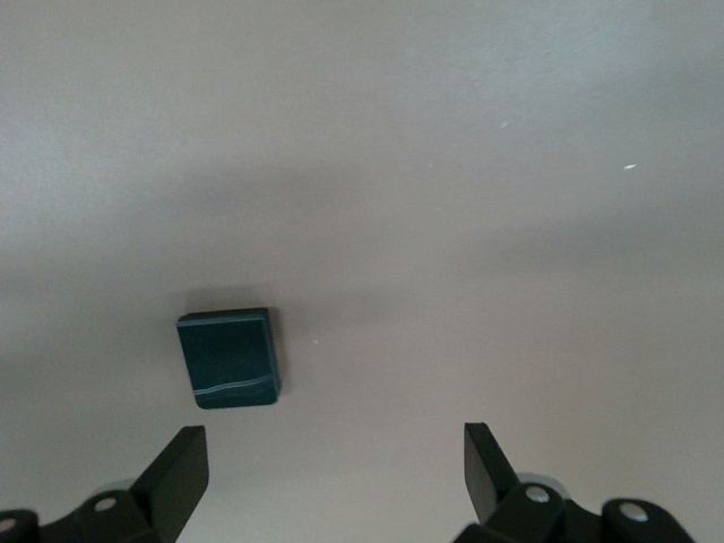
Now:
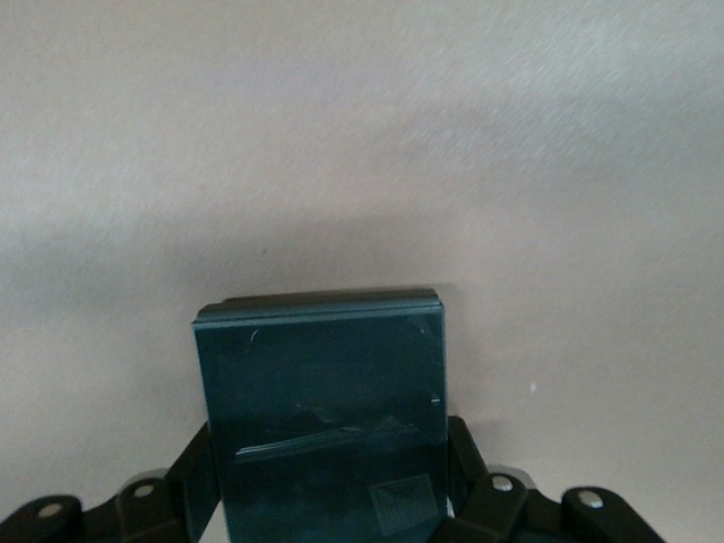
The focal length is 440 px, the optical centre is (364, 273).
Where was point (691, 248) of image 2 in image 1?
[373, 292]
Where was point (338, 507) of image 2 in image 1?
[233, 379]
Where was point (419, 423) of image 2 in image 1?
[262, 351]
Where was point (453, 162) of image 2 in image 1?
[278, 256]
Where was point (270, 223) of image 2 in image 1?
[210, 274]
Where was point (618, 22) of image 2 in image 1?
[337, 210]
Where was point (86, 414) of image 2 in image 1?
[138, 341]
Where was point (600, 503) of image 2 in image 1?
on the gripper
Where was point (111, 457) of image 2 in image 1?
[148, 358]
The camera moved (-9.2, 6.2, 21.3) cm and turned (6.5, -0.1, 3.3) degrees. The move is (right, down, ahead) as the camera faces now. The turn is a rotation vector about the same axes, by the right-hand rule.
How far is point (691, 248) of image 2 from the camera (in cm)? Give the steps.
Same point in image 1: (373, 292)
Lens distortion: small
With the camera's turn undone = (373, 292) rotated by (-6.5, 0.1, -3.3) degrees = (376, 342)
Disparity in x = 376 - 691 = -315 px
Pixels from centre = 376 - 364 = 12 px
Depth = (focal length * move right - pixels from centre * move ahead) / disparity = (440 * (-9.2) - 12 * 21.3) / (-315) = (-4048 - 255.6) / (-315) = -4303.6 / (-315) = 13.7 cm
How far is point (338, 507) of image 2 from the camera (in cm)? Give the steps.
Same point in image 1: (233, 379)
Lens distortion: small
With the camera's turn undone = (233, 379) rotated by (-6.5, 0.1, -3.3) degrees = (237, 441)
Disparity in x = 237 - 338 = -101 px
Pixels from centre = 237 - 364 = -127 px
Depth = (focal length * move right - pixels from centre * move ahead) / disparity = (440 * (-9.2) - (-127) * 21.3) / (-101) = (-4048 - (-2705.1)) / (-101) = -1342.9 / (-101) = 13.3 cm
